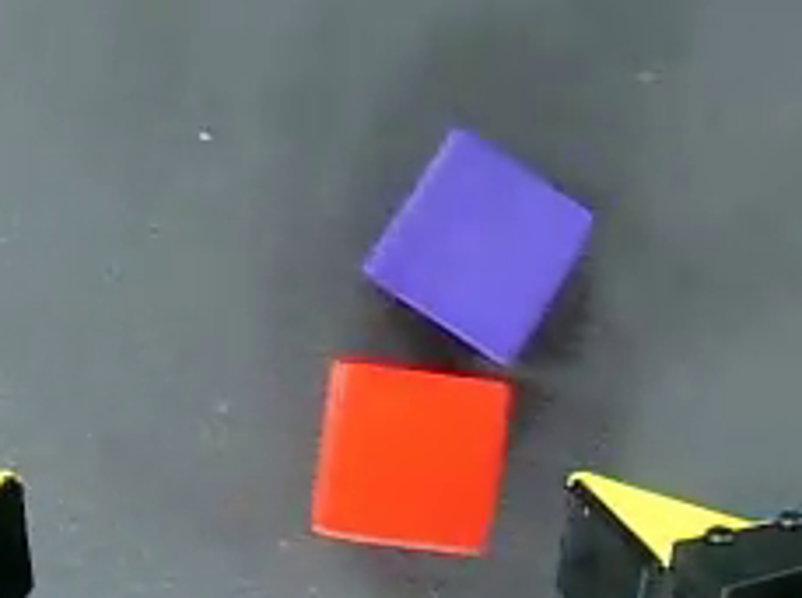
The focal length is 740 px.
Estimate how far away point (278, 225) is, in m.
0.152
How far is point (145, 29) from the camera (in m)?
0.160
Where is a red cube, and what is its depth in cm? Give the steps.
Position in the image: (411, 456)
Edge pixels: (321, 446), (501, 470)
Span in pixels = √((501 − 321)² + (470 − 446)²) = 182 px
Actual span ≈ 3.0 cm
Depth = focal length × actual span / span in pixels = 740 × 3.0 / 182 = 12.2 cm
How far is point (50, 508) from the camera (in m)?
0.149
